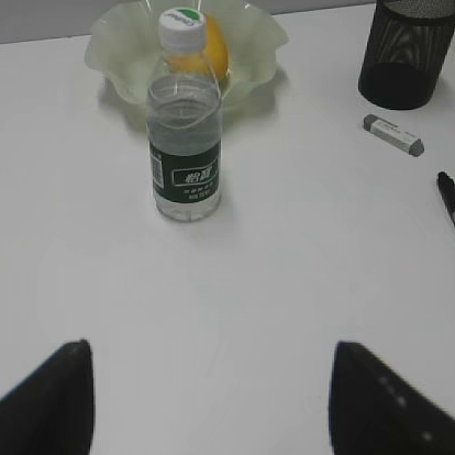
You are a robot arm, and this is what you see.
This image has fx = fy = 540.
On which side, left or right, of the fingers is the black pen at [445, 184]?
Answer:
Right for the black pen at [445, 184].
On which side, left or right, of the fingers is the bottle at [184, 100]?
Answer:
Left for the bottle at [184, 100].
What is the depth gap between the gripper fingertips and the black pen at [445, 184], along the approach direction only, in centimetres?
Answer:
Still 36.4 cm.
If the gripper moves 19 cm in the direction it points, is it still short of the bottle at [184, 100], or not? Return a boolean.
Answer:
True
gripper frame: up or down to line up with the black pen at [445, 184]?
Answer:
Move the gripper down.
